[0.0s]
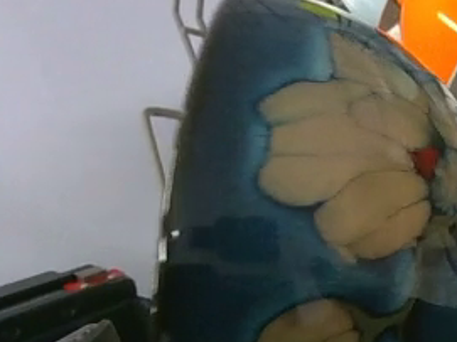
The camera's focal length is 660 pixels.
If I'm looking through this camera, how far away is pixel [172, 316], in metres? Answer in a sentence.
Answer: Pixel [172, 316] sits about 0.119m away.
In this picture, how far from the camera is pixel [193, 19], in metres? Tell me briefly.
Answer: Approximately 0.737m.
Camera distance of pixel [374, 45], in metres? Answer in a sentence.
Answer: Its depth is about 0.145m.
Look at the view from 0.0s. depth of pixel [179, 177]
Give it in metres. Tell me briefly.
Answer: Roughly 0.120m.
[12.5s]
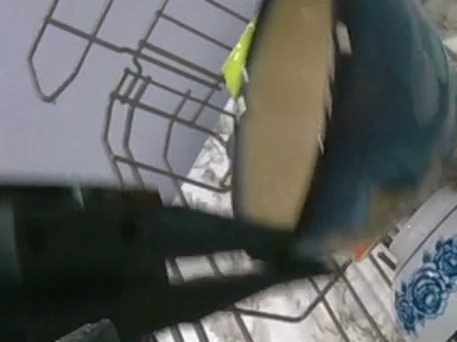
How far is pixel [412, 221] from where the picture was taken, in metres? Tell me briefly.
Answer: Roughly 0.337m from the viewpoint.
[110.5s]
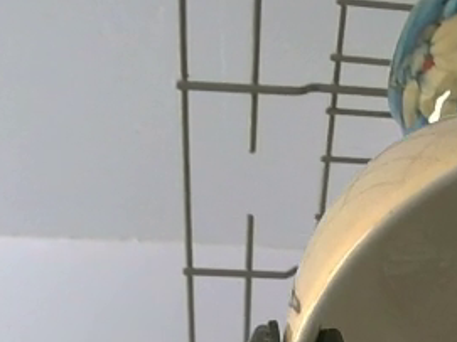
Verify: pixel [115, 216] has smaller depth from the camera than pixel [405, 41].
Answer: No.
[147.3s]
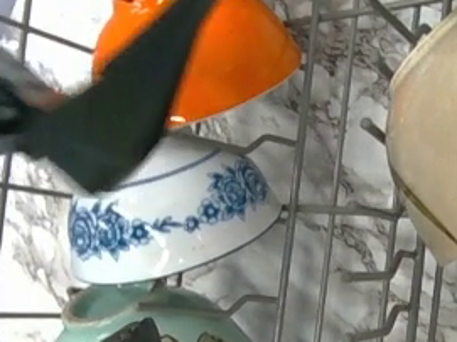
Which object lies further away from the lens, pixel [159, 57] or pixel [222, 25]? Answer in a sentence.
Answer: Pixel [222, 25] is more distant.
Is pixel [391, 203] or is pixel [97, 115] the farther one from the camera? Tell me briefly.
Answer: Probably pixel [391, 203].
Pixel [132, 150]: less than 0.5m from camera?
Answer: Yes.
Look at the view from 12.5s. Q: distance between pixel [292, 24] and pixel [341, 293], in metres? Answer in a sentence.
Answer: I get 0.306m.
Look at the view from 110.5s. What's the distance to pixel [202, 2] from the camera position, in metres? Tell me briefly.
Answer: Roughly 0.437m from the viewpoint.
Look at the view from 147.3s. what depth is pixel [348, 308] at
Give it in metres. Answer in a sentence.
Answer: I'd say 0.375m.
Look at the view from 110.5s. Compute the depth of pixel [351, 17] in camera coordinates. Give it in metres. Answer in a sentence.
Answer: I'd estimate 0.422m.
